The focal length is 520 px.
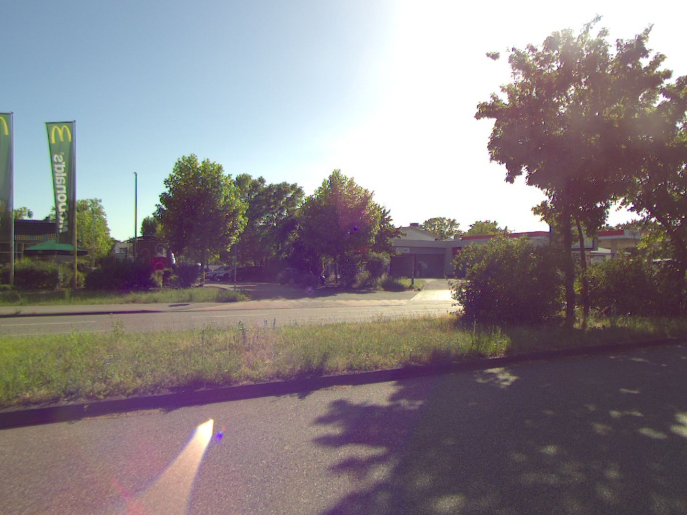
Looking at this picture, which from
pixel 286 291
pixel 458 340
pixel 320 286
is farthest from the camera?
pixel 320 286

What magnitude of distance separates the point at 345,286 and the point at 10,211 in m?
21.0

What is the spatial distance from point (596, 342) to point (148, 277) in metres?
28.8

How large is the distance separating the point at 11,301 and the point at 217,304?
8101 mm

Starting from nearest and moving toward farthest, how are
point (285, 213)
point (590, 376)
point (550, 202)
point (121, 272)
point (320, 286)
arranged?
point (590, 376), point (550, 202), point (121, 272), point (320, 286), point (285, 213)

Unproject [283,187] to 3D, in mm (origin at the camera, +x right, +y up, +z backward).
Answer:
(-6395, 7107, -53984)

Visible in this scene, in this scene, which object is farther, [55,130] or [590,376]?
[55,130]

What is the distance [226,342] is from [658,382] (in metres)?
5.86

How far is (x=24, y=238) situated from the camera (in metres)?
43.2

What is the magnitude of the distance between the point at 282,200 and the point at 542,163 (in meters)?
44.9

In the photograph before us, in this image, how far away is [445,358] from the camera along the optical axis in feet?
24.2

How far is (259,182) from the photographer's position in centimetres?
5620

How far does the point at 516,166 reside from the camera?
11681 mm

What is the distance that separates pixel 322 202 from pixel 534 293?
27364 millimetres

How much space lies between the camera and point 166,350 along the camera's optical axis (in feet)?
23.0

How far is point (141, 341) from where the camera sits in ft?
25.7

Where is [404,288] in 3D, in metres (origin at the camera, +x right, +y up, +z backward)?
(4.45, -2.17, -38.18)

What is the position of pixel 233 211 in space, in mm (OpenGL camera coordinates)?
(-7124, 2836, -33150)

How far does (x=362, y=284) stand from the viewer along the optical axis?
39.2m

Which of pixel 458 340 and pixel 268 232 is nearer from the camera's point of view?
pixel 458 340

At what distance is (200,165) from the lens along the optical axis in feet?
104

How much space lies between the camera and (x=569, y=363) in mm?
8008
